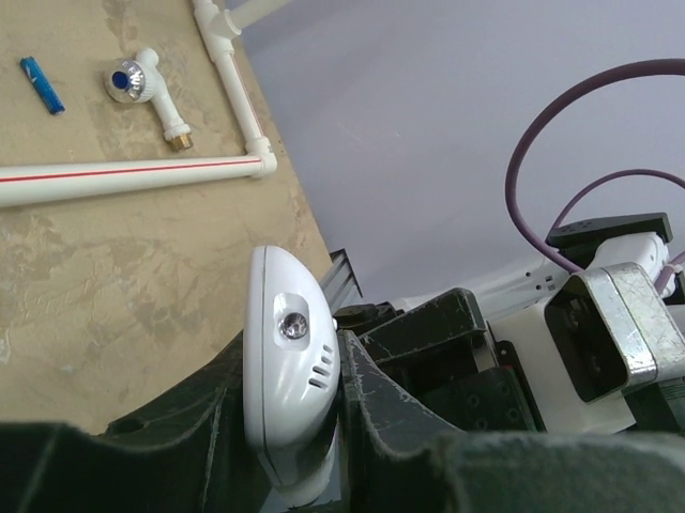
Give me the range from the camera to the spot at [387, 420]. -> 7.7 cm or so.
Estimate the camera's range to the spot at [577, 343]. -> I'd estimate 18.1 cm.
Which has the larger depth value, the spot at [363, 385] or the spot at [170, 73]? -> It's the spot at [170, 73].
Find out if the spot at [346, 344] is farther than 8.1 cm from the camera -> yes
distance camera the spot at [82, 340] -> Looks like 31.9 cm.
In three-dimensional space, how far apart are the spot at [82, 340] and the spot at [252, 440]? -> About 28.1 cm, straight-line.
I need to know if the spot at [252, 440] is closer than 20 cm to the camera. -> yes
